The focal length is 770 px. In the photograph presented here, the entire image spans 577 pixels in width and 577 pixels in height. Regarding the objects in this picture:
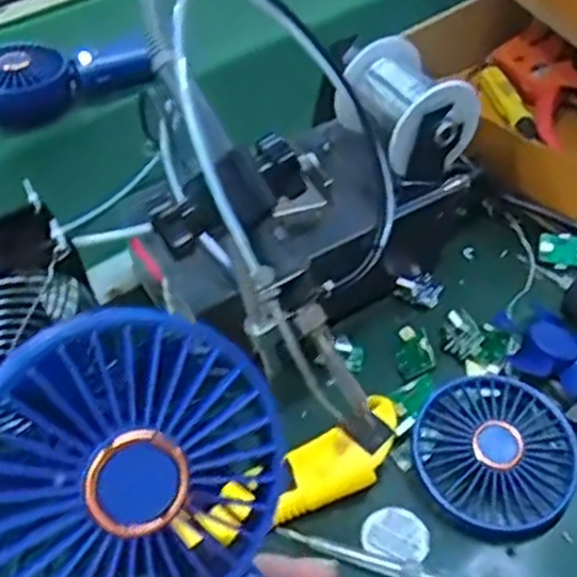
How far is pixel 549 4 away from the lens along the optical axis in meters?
0.575

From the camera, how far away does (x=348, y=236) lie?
0.447 meters

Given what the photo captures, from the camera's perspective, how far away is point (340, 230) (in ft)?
1.474

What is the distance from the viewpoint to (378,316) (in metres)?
0.500

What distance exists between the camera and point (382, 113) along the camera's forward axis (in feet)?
1.516

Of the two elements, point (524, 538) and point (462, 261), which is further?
point (462, 261)

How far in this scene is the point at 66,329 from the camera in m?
0.199

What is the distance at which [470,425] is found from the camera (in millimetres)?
421

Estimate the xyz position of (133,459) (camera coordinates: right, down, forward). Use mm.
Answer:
(-41, 45, 204)

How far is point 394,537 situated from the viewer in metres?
0.396

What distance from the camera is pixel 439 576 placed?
375mm

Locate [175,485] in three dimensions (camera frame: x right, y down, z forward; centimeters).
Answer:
(-3.0, 5.3, 20.7)

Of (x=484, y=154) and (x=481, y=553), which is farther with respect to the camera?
(x=484, y=154)

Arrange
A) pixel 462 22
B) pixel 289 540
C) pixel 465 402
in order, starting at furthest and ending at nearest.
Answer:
pixel 462 22, pixel 465 402, pixel 289 540

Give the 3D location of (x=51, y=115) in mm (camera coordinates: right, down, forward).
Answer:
(-213, -155, 688)

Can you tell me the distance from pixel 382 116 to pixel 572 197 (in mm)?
149

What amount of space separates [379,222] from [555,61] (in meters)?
0.299

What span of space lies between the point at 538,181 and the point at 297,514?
0.280 meters

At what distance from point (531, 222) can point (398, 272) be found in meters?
0.105

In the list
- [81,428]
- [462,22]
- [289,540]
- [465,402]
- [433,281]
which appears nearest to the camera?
[81,428]

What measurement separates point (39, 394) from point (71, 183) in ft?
1.745

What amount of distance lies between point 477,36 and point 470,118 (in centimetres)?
27.5

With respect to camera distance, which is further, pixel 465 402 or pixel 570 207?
pixel 570 207
